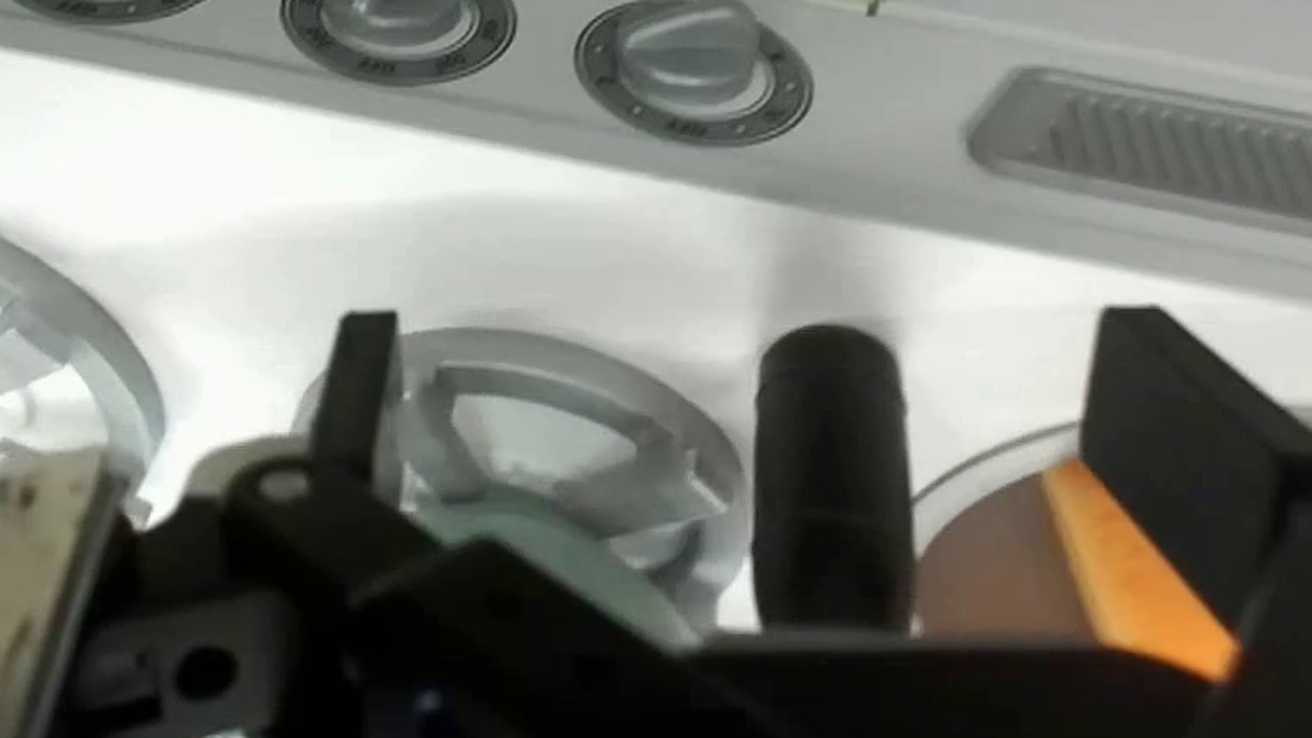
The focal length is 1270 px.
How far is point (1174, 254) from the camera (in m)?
0.276
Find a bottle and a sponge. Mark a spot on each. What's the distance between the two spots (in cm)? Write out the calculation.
Bottle: at (832, 484), depth ≈ 27.2 cm
Sponge: at (1129, 572), depth ≈ 29.6 cm
Offset across the image ≈ 7.9 cm
Depth offset = 29.6 - 27.2 = 2.4 cm
Distance = √(offset across the image² + depth offset²) = √(7.9² + 2.4²) = 8.3 cm
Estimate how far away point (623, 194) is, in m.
0.282
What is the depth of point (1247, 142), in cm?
31.4
